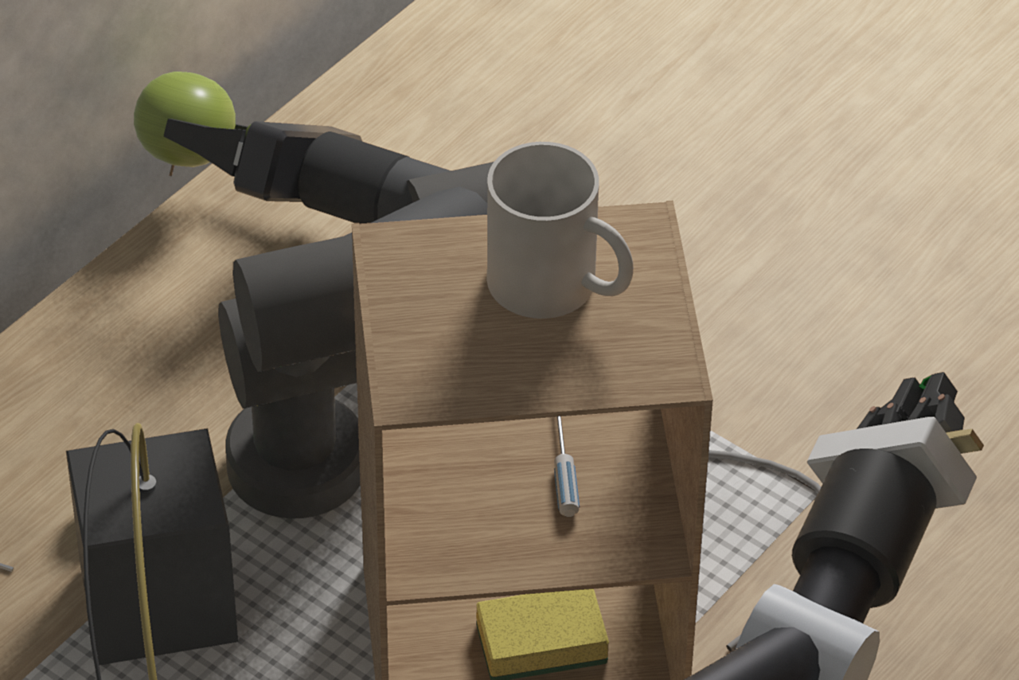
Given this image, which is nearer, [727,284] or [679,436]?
[679,436]

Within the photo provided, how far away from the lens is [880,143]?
304.7cm

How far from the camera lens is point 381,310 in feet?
7.844

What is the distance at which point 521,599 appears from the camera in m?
2.662

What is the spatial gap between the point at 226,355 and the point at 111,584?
0.710ft

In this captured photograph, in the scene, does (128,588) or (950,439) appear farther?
(128,588)

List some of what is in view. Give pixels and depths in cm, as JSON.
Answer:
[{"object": "sponge", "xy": [541, 634], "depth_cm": 264.1}, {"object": "mug", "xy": [548, 232], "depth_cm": 232.6}]

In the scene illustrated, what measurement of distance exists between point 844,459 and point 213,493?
52.2 cm

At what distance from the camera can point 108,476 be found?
259.8 centimetres

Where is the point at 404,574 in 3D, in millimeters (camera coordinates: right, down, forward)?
(-74, 165, 2474)

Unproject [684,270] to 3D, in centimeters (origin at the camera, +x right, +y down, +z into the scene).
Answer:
(12.0, -4.8, 241.8)

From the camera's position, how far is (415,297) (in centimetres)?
239.9

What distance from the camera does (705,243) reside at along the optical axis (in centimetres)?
296.4

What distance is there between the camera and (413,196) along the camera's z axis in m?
2.798

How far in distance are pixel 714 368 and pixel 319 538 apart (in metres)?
0.363

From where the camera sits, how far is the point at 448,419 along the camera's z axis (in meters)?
2.325

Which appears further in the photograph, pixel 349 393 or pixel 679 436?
pixel 349 393

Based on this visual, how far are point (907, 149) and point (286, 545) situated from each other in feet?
2.238
